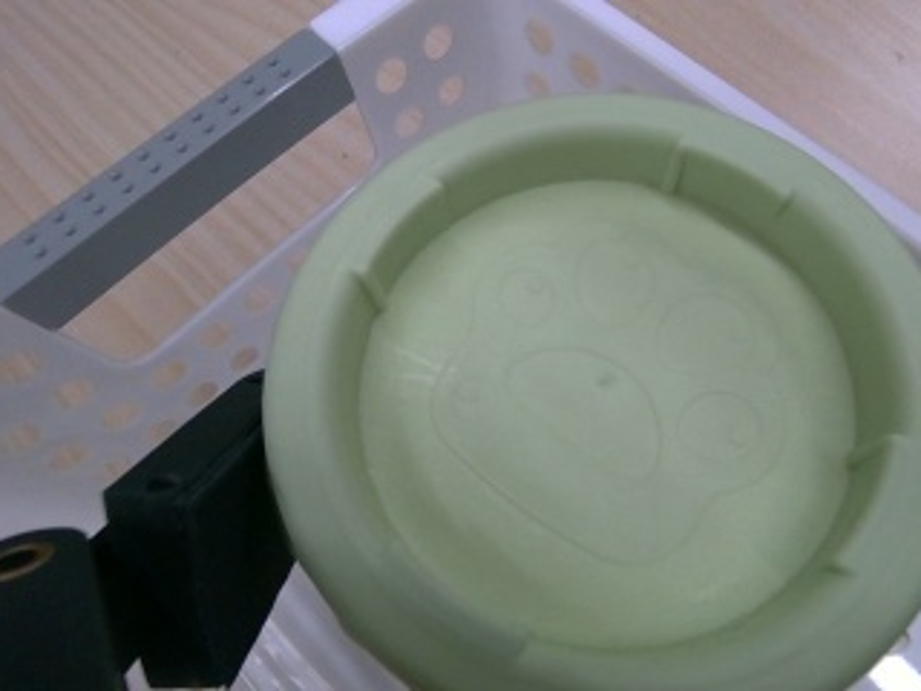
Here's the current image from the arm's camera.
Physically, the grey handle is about 7.8 cm in length.
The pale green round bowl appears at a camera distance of 7.2 cm.
